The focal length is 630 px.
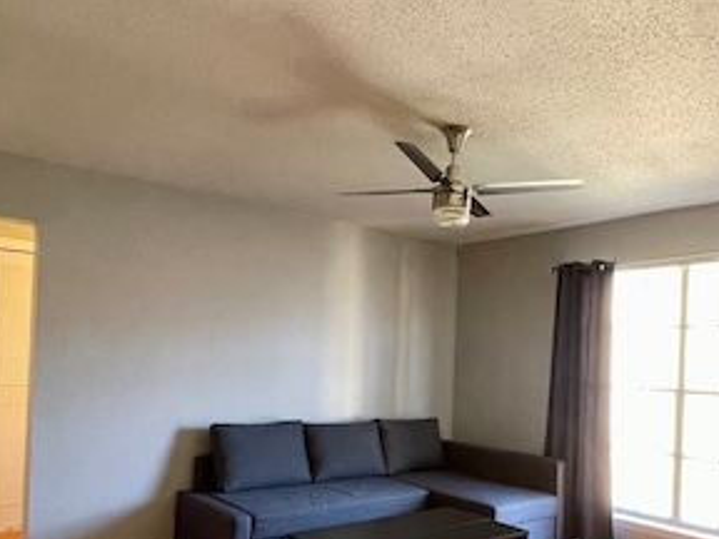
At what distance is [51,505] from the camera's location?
12.6ft

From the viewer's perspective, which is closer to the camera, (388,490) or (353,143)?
(353,143)

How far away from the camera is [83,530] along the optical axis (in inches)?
154

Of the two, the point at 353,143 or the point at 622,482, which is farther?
the point at 622,482

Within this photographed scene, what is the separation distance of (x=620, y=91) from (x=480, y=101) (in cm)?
56

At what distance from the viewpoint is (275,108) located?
2.95m

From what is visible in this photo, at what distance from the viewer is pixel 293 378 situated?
4827 millimetres

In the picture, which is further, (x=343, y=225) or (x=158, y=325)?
(x=343, y=225)

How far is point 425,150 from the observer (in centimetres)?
327

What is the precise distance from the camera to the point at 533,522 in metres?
4.04

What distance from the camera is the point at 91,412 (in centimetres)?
404

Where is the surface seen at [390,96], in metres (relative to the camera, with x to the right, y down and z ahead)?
(0.15, -0.68, 2.68)

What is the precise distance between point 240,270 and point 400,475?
1.97 metres

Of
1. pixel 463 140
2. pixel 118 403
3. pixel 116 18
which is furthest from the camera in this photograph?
pixel 118 403

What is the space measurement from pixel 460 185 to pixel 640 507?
2.87 m

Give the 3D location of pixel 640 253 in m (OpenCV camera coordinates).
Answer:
(2.00, -0.10, 4.25)

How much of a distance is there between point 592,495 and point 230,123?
3.34m

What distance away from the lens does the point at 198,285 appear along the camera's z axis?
4.50 m

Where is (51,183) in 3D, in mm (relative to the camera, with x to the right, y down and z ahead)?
(-1757, -453, 4108)

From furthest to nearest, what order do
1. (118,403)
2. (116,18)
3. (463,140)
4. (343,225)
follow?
1. (343,225)
2. (118,403)
3. (463,140)
4. (116,18)

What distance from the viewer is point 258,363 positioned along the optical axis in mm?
4687

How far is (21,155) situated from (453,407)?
371 centimetres

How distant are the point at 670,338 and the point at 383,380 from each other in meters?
2.36
